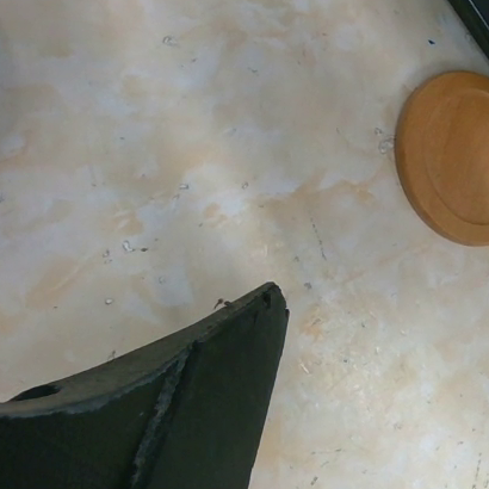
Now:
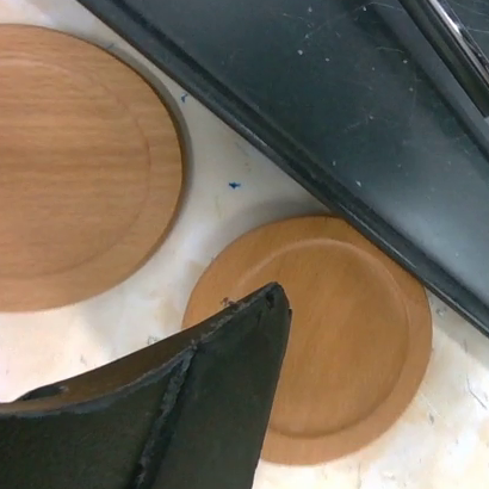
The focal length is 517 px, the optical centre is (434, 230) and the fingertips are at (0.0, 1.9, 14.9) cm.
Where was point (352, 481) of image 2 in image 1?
[484, 269]
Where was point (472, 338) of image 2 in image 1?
out of view
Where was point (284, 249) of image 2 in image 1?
[464, 91]
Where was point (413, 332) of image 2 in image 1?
out of view
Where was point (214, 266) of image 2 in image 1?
[421, 91]
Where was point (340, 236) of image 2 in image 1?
out of view
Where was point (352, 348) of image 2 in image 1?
out of view
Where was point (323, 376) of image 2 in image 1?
[479, 185]
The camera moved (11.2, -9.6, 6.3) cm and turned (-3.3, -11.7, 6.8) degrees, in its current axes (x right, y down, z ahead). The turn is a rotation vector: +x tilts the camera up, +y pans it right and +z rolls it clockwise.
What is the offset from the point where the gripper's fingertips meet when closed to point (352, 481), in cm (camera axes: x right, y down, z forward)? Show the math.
In image 1: (484, 269)
Lens distortion: small
Without the rotation = (484, 269) rotated by (3.3, 11.7, -6.8) degrees = (597, 227)
Parallax in y = 227 - 481 = -254 px
Pixels from centre = 227 - 230 = -3 px
Depth = (focal length * move down - pixels from centre * move ahead) / parallax = (517 * (-9.6) - (-3) * 6.3) / (-254) = (-4963.2 - (-18.9)) / (-254) = -4944.3 / (-254) = 19.5 cm
Right of the camera = (x - centre x) * depth / focal length = (352 - 434) * 19.5 / 517 = -3.1 cm
Down from the camera = (y - centre y) * depth / focal length = (481 - 230) * 19.5 / 517 = 9.5 cm
Offset = (right, down, depth) - fingertips = (-3.1, 9.5, 19.5) - (0.0, 1.9, 14.9) = (-3.1, 7.6, 4.6) cm
Between the fingers? no
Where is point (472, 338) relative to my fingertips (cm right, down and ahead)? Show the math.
In image 1: out of view, so can't triangulate
Estimated depth: about 21.8 cm
Right of the camera = (x - centre x) * depth / focal length = (472 - 434) * 21.8 / 517 = 1.6 cm
Down from the camera = (y - centre y) * depth / focal length = (338 - 230) * 21.8 / 517 = 4.6 cm
Offset = (right, down, depth) - fingertips = (1.6, 4.6, 21.8) - (0.0, 1.9, 14.9) = (1.6, 2.7, 6.9) cm
Between the fingers? no
